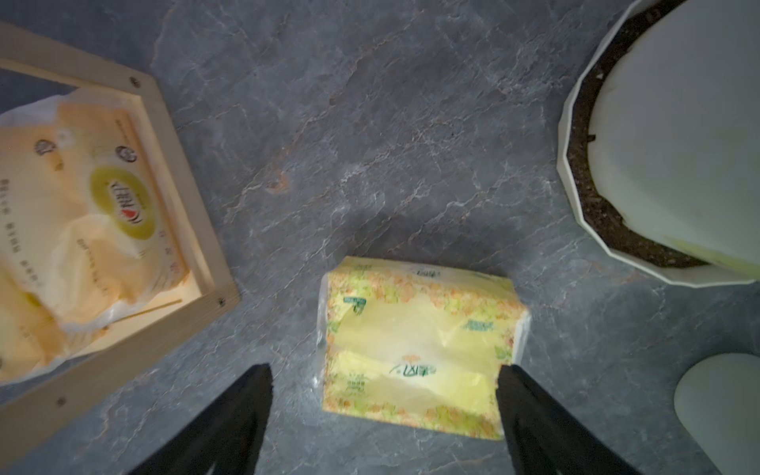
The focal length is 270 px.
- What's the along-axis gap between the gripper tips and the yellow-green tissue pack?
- 60mm
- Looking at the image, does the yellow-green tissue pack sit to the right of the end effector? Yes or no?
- Yes
